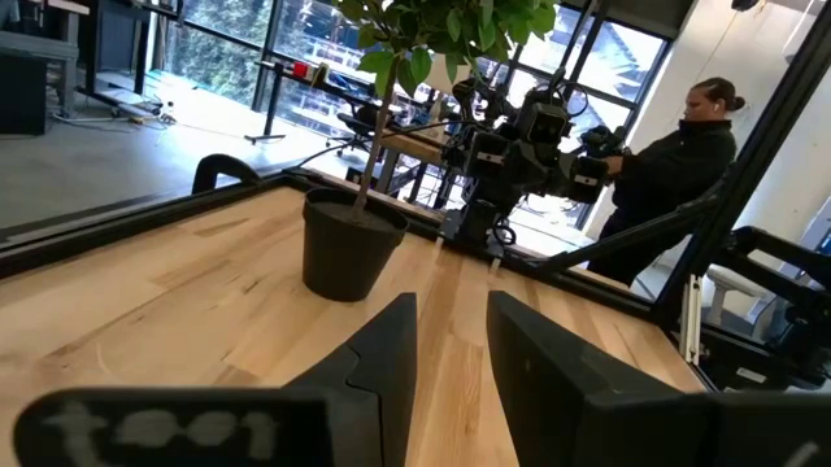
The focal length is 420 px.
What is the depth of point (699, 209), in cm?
69.5
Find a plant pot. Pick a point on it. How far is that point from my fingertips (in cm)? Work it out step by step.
Where the fingertips would meet: at (457, 311), depth ≈ 11.0 cm
Plant pot: at (347, 248), depth ≈ 43.9 cm
Forward = object depth - fingertip depth = 43.9 - 11.0 = 32.9 cm
Right of the fingertips ≈ -8.4 cm
Down from the fingertips ≈ -0.8 cm
Distance = sqrt(forward^2 + right^2 + down^2) = sqrt(32.9^2 + (-8.4)^2 + (-0.8)^2) = 34.0 cm
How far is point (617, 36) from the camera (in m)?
3.897
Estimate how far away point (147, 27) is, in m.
4.141
